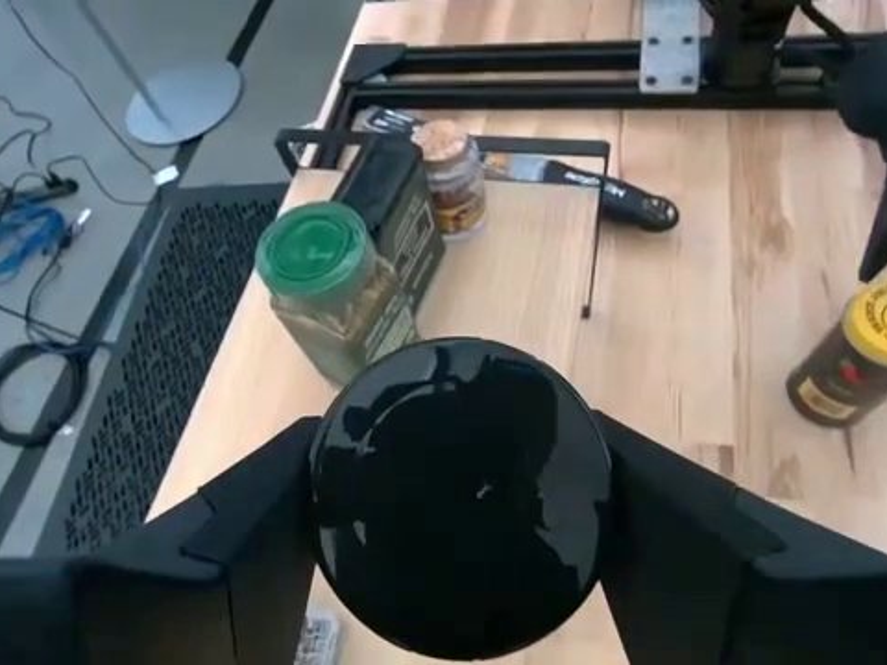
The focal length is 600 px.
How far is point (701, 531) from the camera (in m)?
0.065
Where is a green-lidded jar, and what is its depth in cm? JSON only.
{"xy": [340, 298], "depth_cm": 22.9}
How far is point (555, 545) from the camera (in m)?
0.083
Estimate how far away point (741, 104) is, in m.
0.536
